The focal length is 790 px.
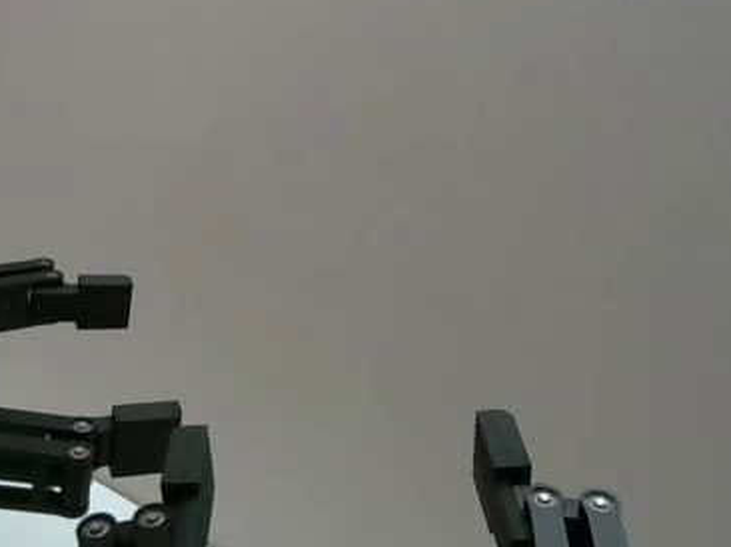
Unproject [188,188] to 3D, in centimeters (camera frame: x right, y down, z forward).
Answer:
(-10.6, -5.1, 46.4)

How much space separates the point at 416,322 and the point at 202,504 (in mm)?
249

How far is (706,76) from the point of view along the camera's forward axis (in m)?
0.320

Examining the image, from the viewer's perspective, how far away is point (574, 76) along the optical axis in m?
0.346

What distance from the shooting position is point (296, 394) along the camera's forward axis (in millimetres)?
435

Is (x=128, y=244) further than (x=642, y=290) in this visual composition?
Yes

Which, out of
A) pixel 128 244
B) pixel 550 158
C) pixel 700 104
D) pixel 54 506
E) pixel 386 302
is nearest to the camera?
pixel 54 506

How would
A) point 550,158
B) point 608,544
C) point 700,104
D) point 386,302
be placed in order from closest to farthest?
point 608,544, point 700,104, point 550,158, point 386,302

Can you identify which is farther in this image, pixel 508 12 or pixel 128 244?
pixel 128 244

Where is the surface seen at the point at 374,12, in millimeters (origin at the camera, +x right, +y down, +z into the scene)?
(4, -133, 392)

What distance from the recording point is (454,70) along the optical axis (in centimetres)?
37.4

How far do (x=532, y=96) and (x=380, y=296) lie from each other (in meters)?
0.124

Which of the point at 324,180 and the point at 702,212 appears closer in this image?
the point at 702,212

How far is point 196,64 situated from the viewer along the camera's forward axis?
45.5cm

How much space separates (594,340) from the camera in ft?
1.155

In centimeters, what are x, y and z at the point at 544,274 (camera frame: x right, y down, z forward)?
(8.0, 0.0, 36.1)

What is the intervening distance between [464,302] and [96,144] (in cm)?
27.2

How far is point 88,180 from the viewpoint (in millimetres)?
510

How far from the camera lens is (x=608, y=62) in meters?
0.338

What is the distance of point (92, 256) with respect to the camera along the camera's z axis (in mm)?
511

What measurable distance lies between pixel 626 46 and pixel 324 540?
0.957 feet

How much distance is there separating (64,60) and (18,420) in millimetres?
387

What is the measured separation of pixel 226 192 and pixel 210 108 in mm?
51
